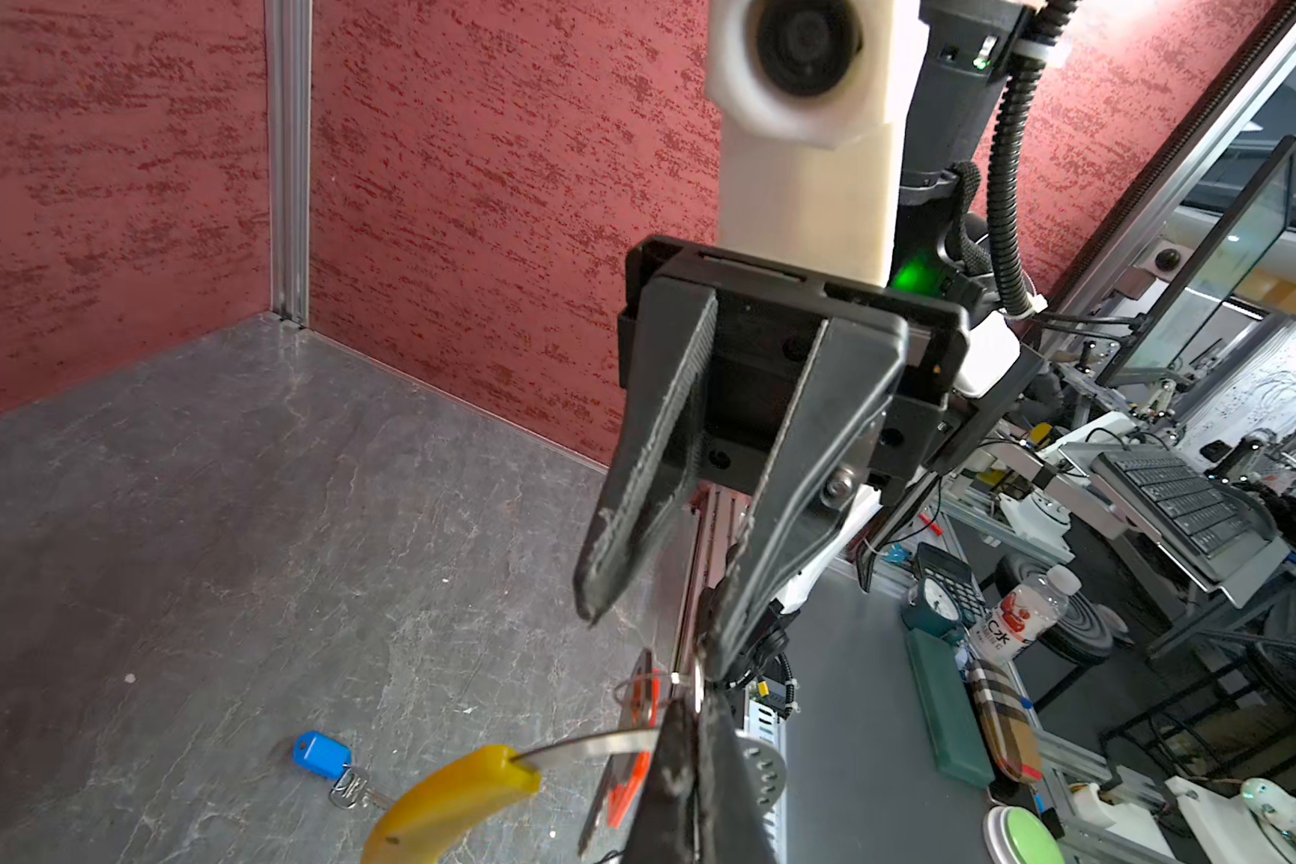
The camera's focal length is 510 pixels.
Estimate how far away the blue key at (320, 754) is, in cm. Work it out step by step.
Actual size ~ 4.1 cm
Opposite edges: (296, 743), (347, 767)
Size in pixels = sqrt((347 - 296)**2 + (767 - 743)**2) = 56 px
Depth = focal length * actual size / size in pixels = 510 * 4.1 / 56 = 37.3 cm
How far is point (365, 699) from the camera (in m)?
0.443
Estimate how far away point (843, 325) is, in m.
0.129
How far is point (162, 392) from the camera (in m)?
0.582
